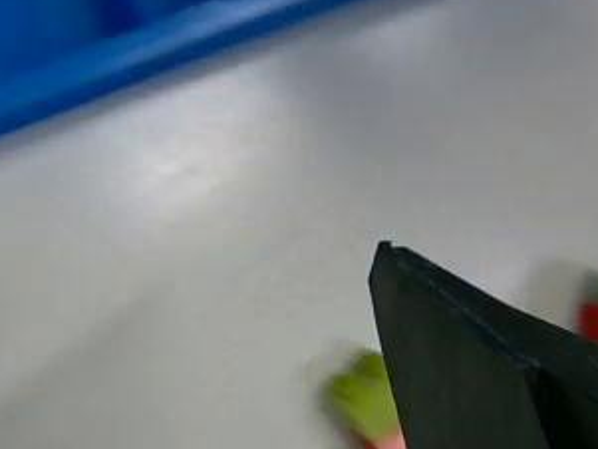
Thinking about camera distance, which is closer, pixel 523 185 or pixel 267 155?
pixel 267 155

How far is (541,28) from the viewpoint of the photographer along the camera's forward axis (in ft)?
1.31

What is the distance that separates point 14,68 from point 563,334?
28.0 cm

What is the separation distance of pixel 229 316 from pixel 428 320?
237 millimetres

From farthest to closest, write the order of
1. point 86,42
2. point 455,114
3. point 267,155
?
point 455,114
point 267,155
point 86,42

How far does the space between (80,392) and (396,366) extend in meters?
0.23

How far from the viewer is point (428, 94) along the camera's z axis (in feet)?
1.25

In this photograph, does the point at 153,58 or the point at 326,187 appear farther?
the point at 326,187

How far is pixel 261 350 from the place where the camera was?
356 mm

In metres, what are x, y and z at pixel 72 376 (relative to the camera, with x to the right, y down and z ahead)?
(-0.098, 0.066, 0.331)

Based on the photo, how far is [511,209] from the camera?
15.44 inches

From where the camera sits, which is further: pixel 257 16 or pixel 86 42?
pixel 86 42

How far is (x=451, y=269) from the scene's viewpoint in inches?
15.07

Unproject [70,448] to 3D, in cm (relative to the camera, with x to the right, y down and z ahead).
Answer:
(-9.8, 9.6, 33.1)

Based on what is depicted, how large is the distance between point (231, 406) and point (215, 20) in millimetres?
172

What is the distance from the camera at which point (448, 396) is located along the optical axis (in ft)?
0.38

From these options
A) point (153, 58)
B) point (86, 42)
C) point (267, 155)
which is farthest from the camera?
point (267, 155)

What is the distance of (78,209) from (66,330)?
0.05 m

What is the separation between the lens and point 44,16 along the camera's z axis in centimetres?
32.7

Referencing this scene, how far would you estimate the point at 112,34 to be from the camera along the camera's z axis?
13.22 inches

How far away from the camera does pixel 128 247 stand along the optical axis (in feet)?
1.11

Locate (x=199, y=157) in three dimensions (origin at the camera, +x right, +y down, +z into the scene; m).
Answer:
(-0.045, -0.030, 0.349)

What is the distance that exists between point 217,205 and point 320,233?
0.163 ft
